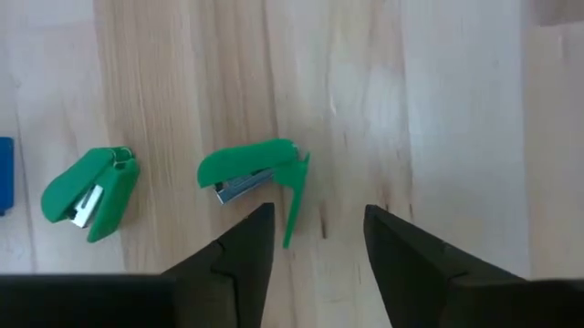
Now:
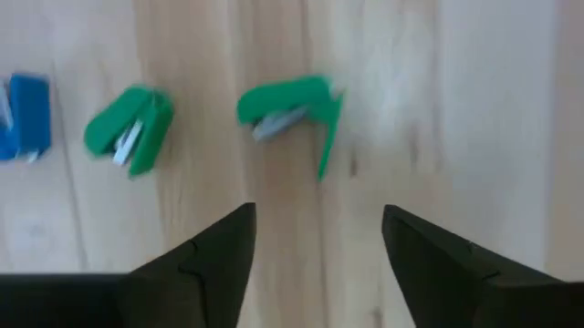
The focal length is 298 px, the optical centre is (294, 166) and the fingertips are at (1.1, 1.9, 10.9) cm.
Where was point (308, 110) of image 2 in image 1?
[275, 171]
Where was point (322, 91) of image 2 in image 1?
[289, 152]
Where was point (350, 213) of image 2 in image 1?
[323, 277]
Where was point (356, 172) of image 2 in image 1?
[327, 235]
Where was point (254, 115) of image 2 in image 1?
[219, 177]
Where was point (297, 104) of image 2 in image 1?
[264, 165]
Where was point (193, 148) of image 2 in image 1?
[158, 211]
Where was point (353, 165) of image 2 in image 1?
[324, 228]
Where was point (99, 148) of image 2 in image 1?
[55, 216]
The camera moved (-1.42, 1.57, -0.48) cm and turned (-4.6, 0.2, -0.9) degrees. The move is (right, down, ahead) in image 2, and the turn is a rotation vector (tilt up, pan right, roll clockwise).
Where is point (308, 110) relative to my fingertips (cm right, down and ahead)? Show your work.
Same point in image 1: (275, 171)
Lens distortion: small
Without the rotation = (275, 171) rotated by (4.6, -0.2, 0.9) degrees = (274, 147)
Shift in y = 147 − 110 = 37 px
Pixels from centre = 147 − 166 = -19 px
Depth = (focal length × move down − pixels from centre × move ahead) / shift = (298 × 1.57 − (-19) × (-0.48)) / 37 = (467.86 − 9.12) / 37 = 458.74 / 37 = 12.4 cm
Right of the camera = (x − centre x) × depth / focal length = (308 − 294) × 12.4 / 298 = 0.6 cm
Down from the camera = (y − centre y) × depth / focal length = (110 − 166) × 12.4 / 298 = -2.3 cm
Offset = (right, down, depth) − fingertips = (0.6, -2.3, 12.4) − (1.1, 1.9, 10.9) = (-0.5, -4.2, 1.5) cm
Between the fingers? no
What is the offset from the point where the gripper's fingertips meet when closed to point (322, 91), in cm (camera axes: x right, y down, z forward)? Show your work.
Same point in image 1: (289, 152)
Lens distortion: small
Without the rotation = (289, 152) rotated by (4.6, -0.2, 0.9) degrees = (288, 128)
Shift in y = 128 − 91 = 37 px
Pixels from centre = 128 − 166 = -38 px
Depth = (focal length × move down − pixels from centre × move ahead) / shift = (298 × 1.57 − (-38) × (-0.48)) / 37 = (467.86 − 18.24) / 37 = 449.62 / 37 = 12.2 cm
Right of the camera = (x − centre x) × depth / focal length = (322 − 294) × 12.2 / 298 = 1.1 cm
Down from the camera = (y − centre y) × depth / focal length = (91 − 166) × 12.2 / 298 = -3.1 cm
Offset = (right, down, depth) − fingertips = (1.1, -3.1, 12.2) − (1.1, 1.9, 10.9) = (0.0, -5.0, 1.3) cm
Between the fingers? no
